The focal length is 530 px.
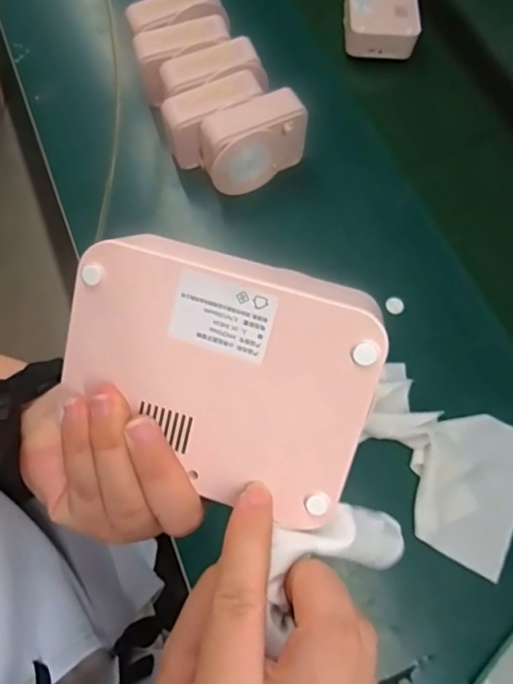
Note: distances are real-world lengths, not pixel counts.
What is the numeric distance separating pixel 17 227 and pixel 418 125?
4.166ft

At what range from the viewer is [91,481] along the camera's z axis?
0.736 feet

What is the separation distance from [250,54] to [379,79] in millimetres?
242

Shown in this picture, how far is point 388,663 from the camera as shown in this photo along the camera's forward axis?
539 millimetres

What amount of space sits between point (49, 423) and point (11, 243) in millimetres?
1485

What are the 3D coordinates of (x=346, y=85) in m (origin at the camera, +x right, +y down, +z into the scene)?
(0.139, -0.399, 0.798)

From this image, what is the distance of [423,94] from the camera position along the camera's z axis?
29.98 inches

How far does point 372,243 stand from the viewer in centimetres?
76.1

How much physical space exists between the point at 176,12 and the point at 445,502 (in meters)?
0.666

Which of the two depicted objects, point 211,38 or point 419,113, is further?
point 419,113

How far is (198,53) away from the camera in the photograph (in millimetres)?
637

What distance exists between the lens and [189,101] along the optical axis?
2.014ft

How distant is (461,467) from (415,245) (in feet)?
1.033

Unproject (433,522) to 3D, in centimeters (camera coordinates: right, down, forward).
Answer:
(18.1, 18.5, 56.9)

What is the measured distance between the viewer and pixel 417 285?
75.0cm

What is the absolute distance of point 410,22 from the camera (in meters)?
0.707

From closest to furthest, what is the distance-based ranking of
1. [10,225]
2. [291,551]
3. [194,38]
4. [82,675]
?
[291,551] → [82,675] → [194,38] → [10,225]

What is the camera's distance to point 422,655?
21.38 inches

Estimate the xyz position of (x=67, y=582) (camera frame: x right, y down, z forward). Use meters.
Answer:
(-0.093, 0.117, 0.261)

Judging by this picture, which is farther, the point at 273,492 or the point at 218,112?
the point at 218,112

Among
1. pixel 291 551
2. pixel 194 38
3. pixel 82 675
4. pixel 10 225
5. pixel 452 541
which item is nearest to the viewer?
pixel 291 551

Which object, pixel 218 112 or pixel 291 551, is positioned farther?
pixel 218 112

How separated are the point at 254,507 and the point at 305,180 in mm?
642
